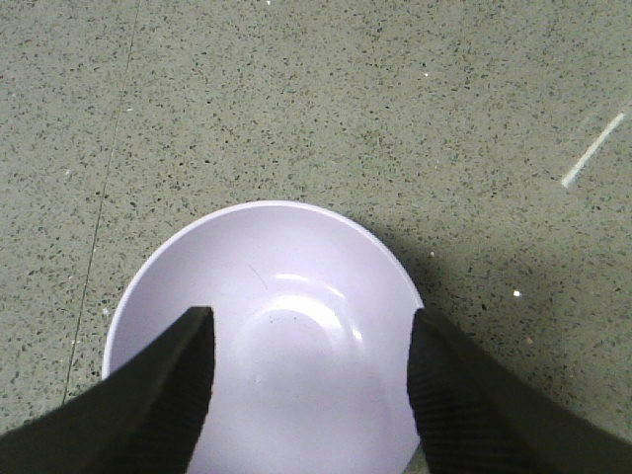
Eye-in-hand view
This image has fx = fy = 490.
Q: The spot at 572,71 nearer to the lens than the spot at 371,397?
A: Nope.
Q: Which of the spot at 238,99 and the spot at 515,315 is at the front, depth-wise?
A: The spot at 515,315.
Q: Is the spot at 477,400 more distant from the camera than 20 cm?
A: Nope.
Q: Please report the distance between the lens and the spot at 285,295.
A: ~24.8 cm.
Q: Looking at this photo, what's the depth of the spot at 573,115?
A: ~30.0 cm.
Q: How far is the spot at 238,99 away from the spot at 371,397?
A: ~19.5 cm.
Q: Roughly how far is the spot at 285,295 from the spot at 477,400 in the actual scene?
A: ~17.3 cm.
